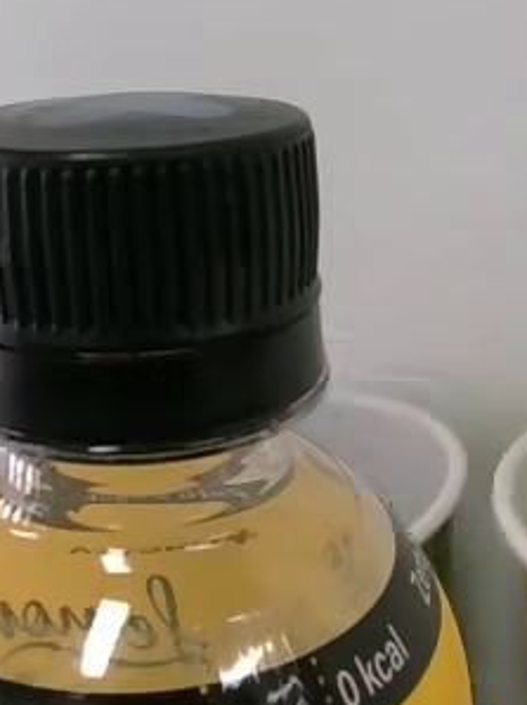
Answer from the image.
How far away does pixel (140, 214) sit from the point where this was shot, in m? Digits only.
0.079

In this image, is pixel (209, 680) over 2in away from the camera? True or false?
true

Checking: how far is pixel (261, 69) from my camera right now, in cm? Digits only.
36.8

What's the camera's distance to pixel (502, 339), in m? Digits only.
0.380

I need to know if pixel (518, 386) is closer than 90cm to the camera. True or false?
true

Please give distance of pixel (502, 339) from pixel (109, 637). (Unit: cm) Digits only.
31.6

